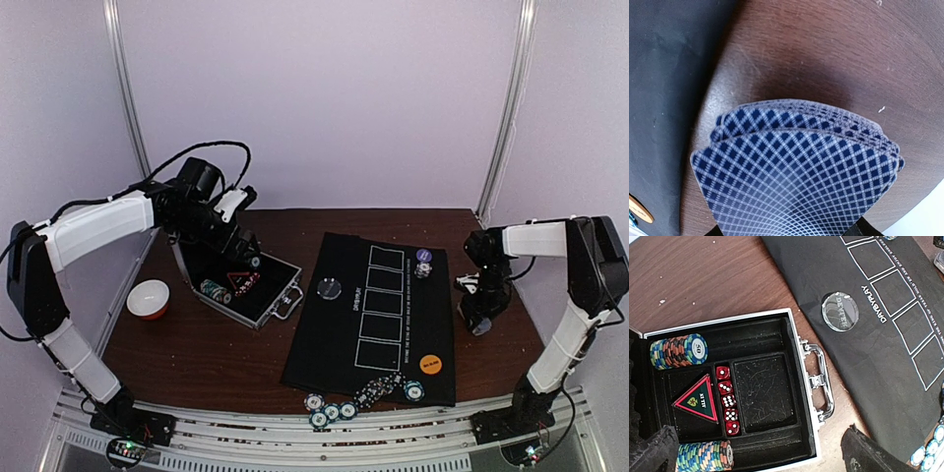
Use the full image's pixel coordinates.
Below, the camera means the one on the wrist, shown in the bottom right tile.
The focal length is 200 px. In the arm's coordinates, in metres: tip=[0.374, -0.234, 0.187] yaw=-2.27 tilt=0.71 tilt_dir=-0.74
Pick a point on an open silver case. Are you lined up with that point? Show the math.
Open silver case: at (802, 383)
Where the gripper would land if lowered vertically: (757, 412)
Offset right in the image ≈ 0.056 m
Offset up in the image ≈ 0.036 m
Image right, in the arm's axes = (cos(yaw), sin(yaw)) = (cos(-2.27), sin(-2.27)) = (-0.644, -0.765)
Image up, in the arm's axes = (-sin(yaw), cos(yaw)) = (0.765, -0.644)
Move = offset right × image right + offset up × image up = 0.056 × (-0.644, -0.765) + 0.036 × (0.765, -0.644) = (-0.009, -0.066) m
Target = tip + move = (0.374, -0.234) + (-0.009, -0.066) = (0.365, -0.300) m
Length of the move = √((-0.009)² + (-0.066)²) = 0.067 m
Lined up (within 0.02 m)? 0.067 ≥ 0.02, so no
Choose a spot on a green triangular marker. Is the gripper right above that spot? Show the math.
Green triangular marker: at (698, 398)
Where the gripper would land if lowered vertically: (757, 412)
Offset right in the image ≈ -0.077 m
Offset up in the image ≈ 0.016 m
Image right, in the arm's axes = (cos(yaw), sin(yaw)) = (cos(-2.27), sin(-2.27)) = (-0.644, -0.765)
Image up, in the arm's axes = (-sin(yaw), cos(yaw)) = (0.765, -0.644)
Move = offset right × image right + offset up × image up = -0.077 × (-0.644, -0.765) + 0.016 × (0.765, -0.644) = (0.062, 0.049) m
Target = tip + move = (0.374, -0.234) + (0.062, 0.049) = (0.436, -0.185) m
Length of the move = √(0.062² + 0.049²) = 0.079 m
Lined up (within 0.02 m)? 0.079 ≥ 0.02, so no
